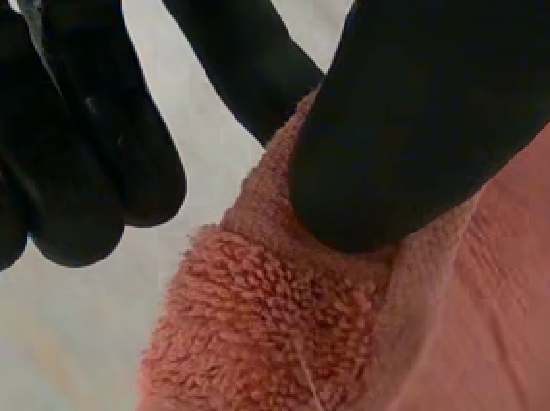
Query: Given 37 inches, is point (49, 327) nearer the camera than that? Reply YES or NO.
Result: YES
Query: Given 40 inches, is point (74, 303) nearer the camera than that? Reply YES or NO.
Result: YES
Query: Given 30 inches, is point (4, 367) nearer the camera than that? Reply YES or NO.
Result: YES
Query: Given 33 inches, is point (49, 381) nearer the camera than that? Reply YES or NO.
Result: YES
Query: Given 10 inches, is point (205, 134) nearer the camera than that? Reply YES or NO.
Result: NO
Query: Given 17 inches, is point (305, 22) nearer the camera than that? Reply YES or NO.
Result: NO
